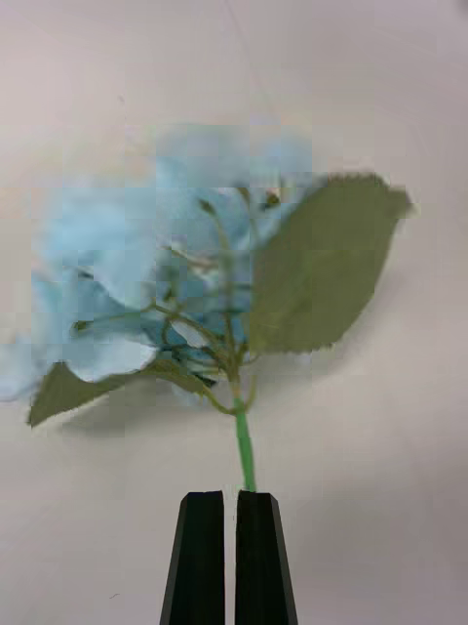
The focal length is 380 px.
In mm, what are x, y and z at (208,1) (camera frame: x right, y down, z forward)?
(-17, -219, 265)

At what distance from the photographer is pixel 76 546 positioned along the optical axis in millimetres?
216

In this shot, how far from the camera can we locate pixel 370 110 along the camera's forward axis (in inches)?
10.77

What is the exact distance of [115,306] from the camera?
0.218 metres

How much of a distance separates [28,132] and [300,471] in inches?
10.74

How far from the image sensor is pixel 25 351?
224 mm

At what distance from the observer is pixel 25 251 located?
9.06 inches

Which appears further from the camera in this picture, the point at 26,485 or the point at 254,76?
the point at 254,76

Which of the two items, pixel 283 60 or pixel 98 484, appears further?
pixel 283 60

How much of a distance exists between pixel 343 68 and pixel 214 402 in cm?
25.2

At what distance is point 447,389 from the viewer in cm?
25.8

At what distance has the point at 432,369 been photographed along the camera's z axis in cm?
25.8

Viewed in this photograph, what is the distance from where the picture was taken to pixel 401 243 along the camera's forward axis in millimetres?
265

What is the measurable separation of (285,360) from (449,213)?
0.162 metres

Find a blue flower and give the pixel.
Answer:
(185, 273)

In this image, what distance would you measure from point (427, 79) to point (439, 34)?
4.0 centimetres

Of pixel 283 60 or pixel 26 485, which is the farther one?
pixel 283 60

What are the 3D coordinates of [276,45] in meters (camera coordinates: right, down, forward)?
(0.032, -0.190, 0.269)
